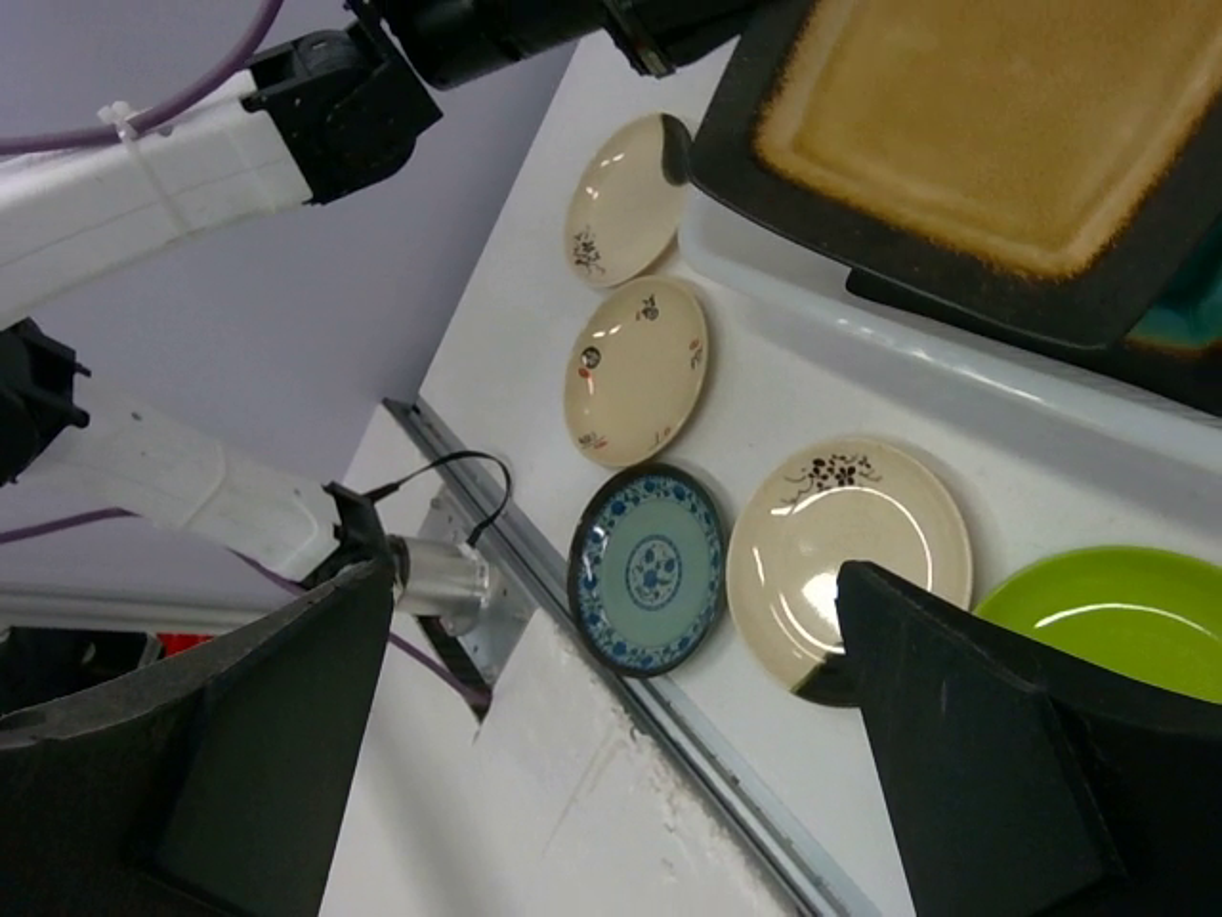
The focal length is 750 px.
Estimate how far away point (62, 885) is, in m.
0.06
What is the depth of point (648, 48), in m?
0.34
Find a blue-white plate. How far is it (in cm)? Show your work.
Pixel: (646, 558)
Endpoints: (647, 467), (647, 677)
Apparent size = 677 - 467 = 210 px
True size ~ 14.7 cm
Depth = focal length * true size / apparent size = 750 * 14.7 / 210 = 52.5 cm
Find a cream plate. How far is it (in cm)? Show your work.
Pixel: (634, 377)
Endpoints: (605, 466), (667, 279)
Apparent size = sqrt((667 - 605)**2 + (466 - 279)**2) = 197 px
True size ~ 15.0 cm
Depth = focal length * true size / apparent size = 750 * 15.0 / 197 = 57.1 cm
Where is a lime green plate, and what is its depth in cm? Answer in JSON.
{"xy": [1135, 612], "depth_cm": 32.9}
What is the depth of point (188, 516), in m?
0.48
